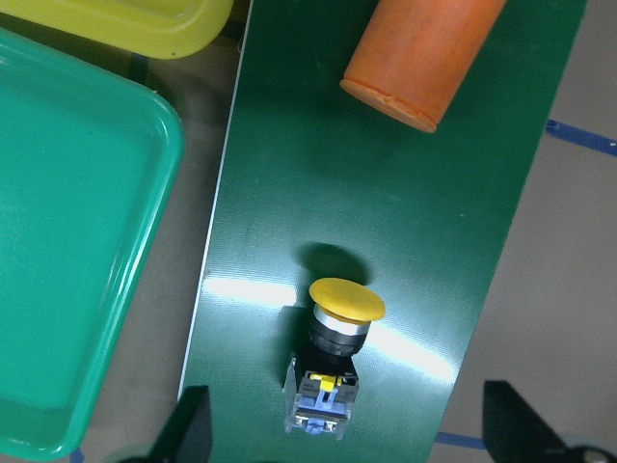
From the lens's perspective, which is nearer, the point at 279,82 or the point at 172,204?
the point at 279,82

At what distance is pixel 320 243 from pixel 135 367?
0.575 ft

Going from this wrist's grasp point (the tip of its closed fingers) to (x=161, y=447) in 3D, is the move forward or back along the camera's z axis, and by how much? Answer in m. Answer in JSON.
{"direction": "back", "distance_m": 0.050}

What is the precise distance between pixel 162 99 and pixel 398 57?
13.3cm

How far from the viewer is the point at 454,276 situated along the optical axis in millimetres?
236

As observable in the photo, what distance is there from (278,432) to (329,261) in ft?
0.344

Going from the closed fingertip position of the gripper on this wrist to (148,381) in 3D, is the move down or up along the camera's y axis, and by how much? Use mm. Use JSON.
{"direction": "down", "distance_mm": 48}

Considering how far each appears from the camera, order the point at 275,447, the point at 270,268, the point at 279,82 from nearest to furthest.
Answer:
the point at 279,82
the point at 270,268
the point at 275,447

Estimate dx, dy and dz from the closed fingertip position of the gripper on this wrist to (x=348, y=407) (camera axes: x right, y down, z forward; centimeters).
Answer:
(0.7, 2.9, 6.0)

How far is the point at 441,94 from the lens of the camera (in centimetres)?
18.0

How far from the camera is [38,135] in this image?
0.263 m

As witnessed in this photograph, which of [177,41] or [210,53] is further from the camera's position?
[210,53]

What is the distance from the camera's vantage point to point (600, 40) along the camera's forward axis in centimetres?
28.0

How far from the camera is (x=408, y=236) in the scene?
229 mm

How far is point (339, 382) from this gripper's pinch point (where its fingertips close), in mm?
56

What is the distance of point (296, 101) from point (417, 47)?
6.0 centimetres

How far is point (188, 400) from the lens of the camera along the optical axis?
0.132 metres

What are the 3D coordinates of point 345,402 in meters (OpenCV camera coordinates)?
(0.017, 0.083, 0.218)

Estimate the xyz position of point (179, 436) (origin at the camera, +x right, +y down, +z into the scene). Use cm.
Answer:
(-3.3, 5.2, 11.4)

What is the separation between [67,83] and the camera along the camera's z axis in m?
0.243

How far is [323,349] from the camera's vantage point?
224 millimetres

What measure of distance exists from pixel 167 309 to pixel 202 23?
0.179m

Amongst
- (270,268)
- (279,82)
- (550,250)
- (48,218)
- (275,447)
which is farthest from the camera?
(550,250)

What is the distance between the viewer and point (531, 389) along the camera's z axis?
34.6 centimetres

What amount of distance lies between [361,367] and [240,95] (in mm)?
155

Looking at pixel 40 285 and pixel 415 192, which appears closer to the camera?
pixel 415 192

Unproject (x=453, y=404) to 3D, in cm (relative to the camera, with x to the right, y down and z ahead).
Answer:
(11.0, 13.3, 34.3)
